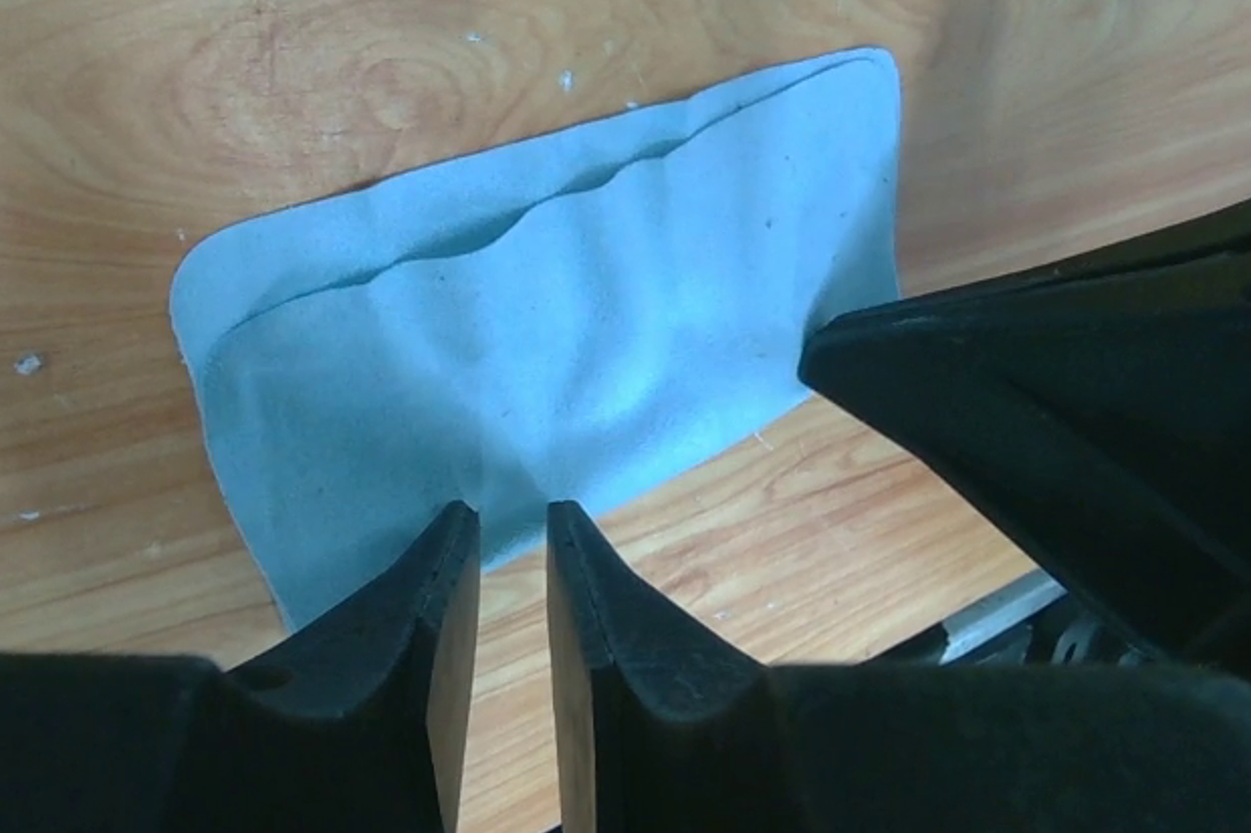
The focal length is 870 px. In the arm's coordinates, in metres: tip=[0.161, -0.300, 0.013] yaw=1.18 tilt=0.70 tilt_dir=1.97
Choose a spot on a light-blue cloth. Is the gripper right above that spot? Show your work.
Light-blue cloth: at (499, 333)
Where the gripper would land: (496, 502)
Error right in the picture ≈ -0.001 m
Error up in the picture ≈ 0.031 m
Picture right, in the arm's axes = (cos(yaw), sin(yaw)) = (cos(1.18), sin(1.18)) = (0.381, 0.925)
Picture up, in the arm's axes = (-sin(yaw), cos(yaw)) = (-0.925, 0.381)
Move = error right · picture right + error up · picture up = -0.001 · (0.381, 0.925) + 0.031 · (-0.925, 0.381) = (-0.029, 0.011) m
Goal = tip + move = (0.161, -0.300) + (-0.029, 0.011) = (0.132, -0.289) m
Distance to move = √((-0.029)² + 0.011²) = 0.031 m
Lined up (within 0.02 m)? 0.031 ≥ 0.02, so no
